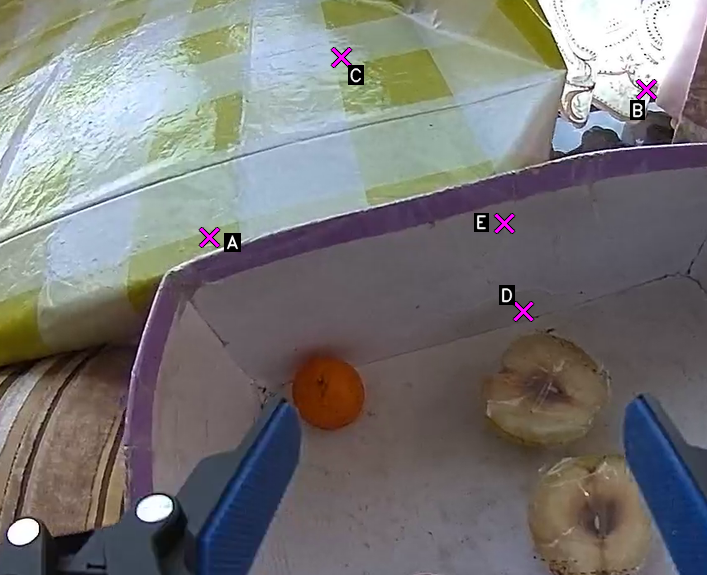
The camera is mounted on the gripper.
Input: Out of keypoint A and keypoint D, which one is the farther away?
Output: Keypoint D.
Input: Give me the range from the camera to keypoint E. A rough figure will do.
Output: Approximately 22 centimeters.
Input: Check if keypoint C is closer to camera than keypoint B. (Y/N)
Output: Y.
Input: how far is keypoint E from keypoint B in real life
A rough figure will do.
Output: Approximately 104 centimeters.
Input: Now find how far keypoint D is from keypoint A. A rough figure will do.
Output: Approximately 18 centimeters.
